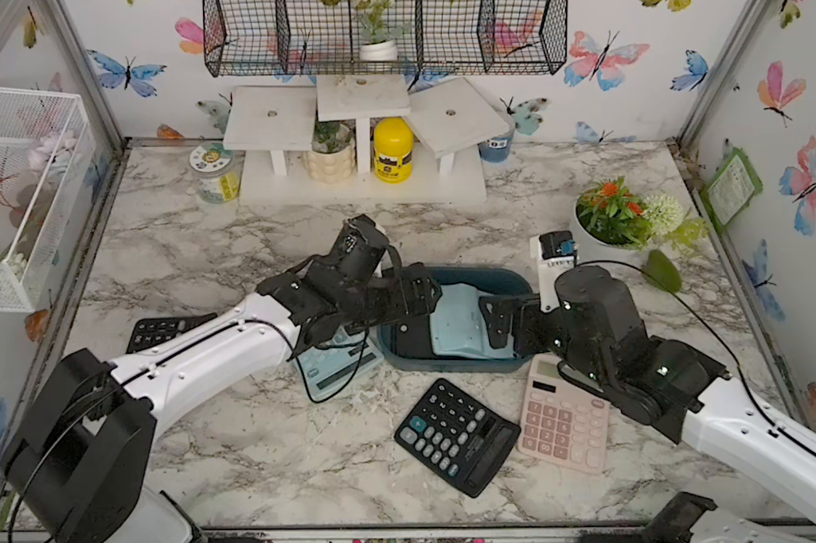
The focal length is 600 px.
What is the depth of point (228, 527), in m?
0.79
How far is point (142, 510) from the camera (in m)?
0.54
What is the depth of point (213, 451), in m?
0.85
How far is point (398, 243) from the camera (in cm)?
107.7
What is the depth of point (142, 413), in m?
0.44
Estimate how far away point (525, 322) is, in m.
0.70
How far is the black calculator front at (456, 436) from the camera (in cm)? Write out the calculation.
Real span ≈ 11.6 cm
Endpoints: (433, 471), (478, 400)
Apparent span = √((478 - 433)² + (471 - 400)²) = 84 px
Distance from the camera = focal length · real span / apparent span = 600 · 11.6 / 84 = 82.9 cm
